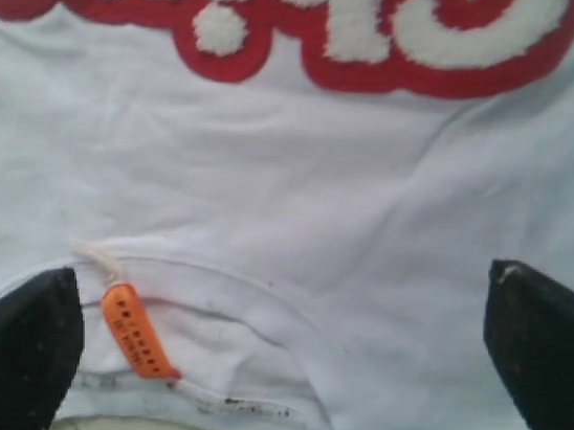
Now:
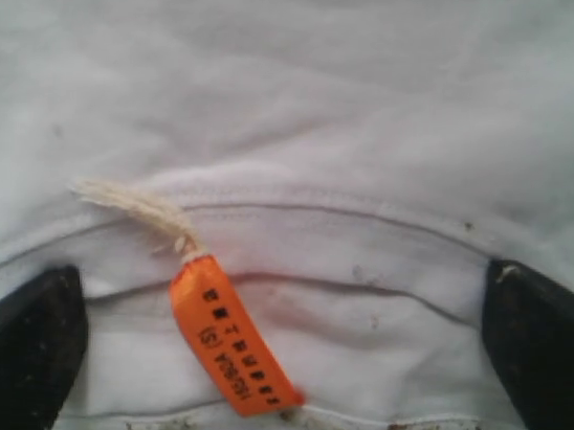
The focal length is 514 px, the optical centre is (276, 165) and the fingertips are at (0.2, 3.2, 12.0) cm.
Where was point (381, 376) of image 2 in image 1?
[224, 367]
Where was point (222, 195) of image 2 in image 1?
[139, 252]
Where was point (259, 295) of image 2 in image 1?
[160, 312]
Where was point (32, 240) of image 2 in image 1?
[43, 267]
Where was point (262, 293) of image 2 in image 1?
[162, 312]
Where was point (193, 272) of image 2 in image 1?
[113, 290]
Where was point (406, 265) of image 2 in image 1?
[237, 302]
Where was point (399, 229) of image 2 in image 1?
[233, 281]
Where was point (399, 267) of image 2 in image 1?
[233, 303]
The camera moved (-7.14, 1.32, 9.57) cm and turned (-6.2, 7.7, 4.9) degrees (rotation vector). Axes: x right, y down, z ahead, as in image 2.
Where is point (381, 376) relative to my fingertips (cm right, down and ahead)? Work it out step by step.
Same point in image 1: (224, 367)
Lens distortion: small
Corrected for the turn = (224, 367) rotated by (6.2, -7.7, -4.9) degrees = (171, 315)
Parallax in x = 171 − 381 = -210 px
Pixels from centre = 171 − 276 = -105 px
Depth = (focal length × move right − pixels from centre × move ahead) / parallax = (514 × (-7.14) − (-105) × 9.57) / (-210) = (-3669.96 − (-1004.85)) / (-210) = -2665.11 / (-210) = 12.7 cm
Right of the camera = (x − centre x) × depth / focal length = (381 − 276) × 12.7 / 514 = 2.6 cm
Down from the camera = (y − centre y) × depth / focal length = (376 − 165) × 12.7 / 514 = 5.2 cm
From the fingertips = (right, down, depth) − fingertips = (2.6, 5.2, 12.7) − (0.2, 3.2, 12.0) = (2.4, 2.0, 0.7) cm
Would closing now pinch that exact spot? no
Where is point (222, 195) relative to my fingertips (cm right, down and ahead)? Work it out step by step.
Same point in image 1: (139, 252)
Lens distortion: small
Corrected for the turn = (139, 252) rotated by (6.2, -7.7, -4.9) degrees = (70, 213)
Parallax in x = 70 − 222 = -152 px
Pixels from centre = 70 − 276 = -206 px
Depth = (focal length × move right − pixels from centre × move ahead) / parallax = (514 × (-7.14) − (-206) × 9.57) / (-152) = (-3669.96 − (-1971.42)) / (-152) = -1698.54 / (-152) = 11.2 cm
Right of the camera = (x − centre x) × depth / focal length = (222 − 276) × 11.2 / 514 = -1.2 cm
Down from the camera = (y − centre y) × depth / focal length = (195 − 165) × 11.2 / 514 = 0.7 cm
From the fingertips = (right, down, depth) − fingertips = (-1.2, 0.7, 11.2) − (0.2, 3.2, 12.0) = (-1.4, -2.5, -0.8) cm
Would closing now pinch that exact spot? no
